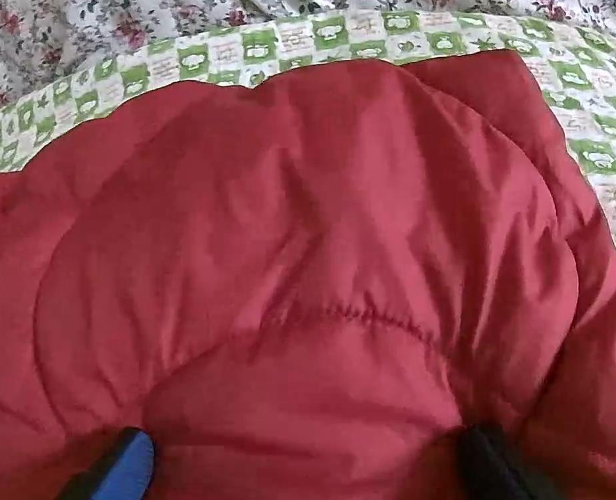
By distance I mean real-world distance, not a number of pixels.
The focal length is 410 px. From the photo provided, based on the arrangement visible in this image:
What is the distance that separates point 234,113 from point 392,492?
0.422 ft

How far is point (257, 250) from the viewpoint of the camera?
0.11 m

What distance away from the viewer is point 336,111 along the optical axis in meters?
0.13

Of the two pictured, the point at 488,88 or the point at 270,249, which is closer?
the point at 270,249

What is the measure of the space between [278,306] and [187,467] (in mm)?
47

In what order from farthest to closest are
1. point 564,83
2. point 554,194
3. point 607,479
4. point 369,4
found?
point 369,4 → point 564,83 → point 554,194 → point 607,479

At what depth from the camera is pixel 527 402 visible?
0.293ft

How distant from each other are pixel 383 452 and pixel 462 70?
0.476 feet

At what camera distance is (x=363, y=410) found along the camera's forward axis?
90 millimetres

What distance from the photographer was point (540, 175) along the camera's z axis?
11.7 cm

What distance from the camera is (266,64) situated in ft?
1.40

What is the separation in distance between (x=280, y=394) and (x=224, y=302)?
2.7cm

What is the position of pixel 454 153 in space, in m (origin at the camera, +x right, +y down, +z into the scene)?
(0.044, -0.030, 0.116)

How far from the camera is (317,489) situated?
0.08 meters

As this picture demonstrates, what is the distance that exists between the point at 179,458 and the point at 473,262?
0.300 feet

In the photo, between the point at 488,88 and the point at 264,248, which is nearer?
the point at 264,248

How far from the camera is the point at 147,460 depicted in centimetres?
8.8

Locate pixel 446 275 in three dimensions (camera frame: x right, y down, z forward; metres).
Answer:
(0.036, 0.006, 0.102)

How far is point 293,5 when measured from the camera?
434 millimetres

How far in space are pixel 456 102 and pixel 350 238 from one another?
69mm

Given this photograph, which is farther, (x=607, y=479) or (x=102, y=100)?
(x=102, y=100)

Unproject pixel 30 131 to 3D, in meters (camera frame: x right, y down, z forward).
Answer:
(-0.402, -0.193, 0.485)

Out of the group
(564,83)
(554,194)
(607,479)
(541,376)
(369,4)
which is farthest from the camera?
(369,4)
